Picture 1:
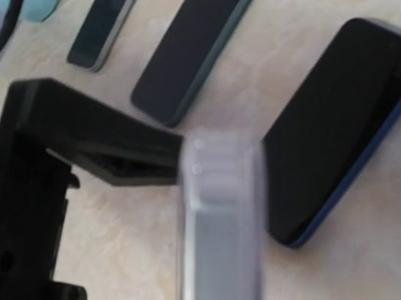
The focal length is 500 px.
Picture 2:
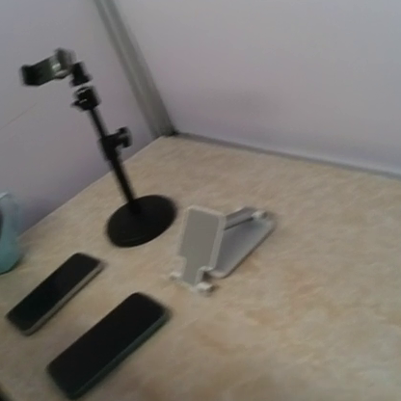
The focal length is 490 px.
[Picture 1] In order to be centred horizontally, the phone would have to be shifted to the left.
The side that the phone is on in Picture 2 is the left.
